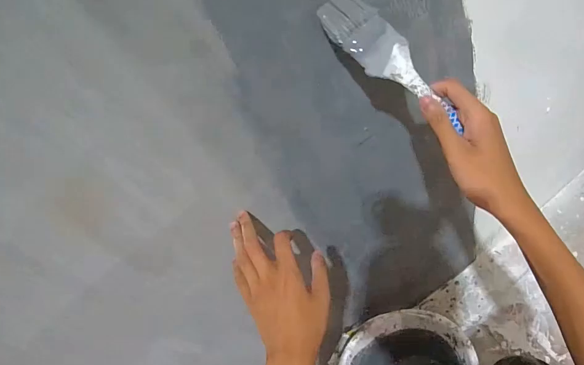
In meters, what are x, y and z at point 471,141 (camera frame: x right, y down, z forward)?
(0.160, -0.043, 0.316)

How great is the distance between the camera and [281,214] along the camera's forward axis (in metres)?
0.510

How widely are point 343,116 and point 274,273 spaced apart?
0.675ft

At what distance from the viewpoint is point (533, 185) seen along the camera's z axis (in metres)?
0.925

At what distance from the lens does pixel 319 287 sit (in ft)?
1.405

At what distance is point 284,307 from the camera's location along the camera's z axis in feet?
1.316

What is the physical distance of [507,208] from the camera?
0.303 m

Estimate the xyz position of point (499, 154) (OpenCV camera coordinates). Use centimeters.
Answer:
(18.8, -3.3, 31.3)

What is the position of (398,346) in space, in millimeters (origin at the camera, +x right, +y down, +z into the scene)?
(270, 413, 869)

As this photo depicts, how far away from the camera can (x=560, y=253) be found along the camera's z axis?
28.6 cm

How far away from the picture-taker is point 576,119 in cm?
91.9

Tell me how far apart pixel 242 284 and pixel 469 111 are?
0.321m

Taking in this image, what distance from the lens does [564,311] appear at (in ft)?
0.924

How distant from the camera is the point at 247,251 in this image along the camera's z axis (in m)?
0.438
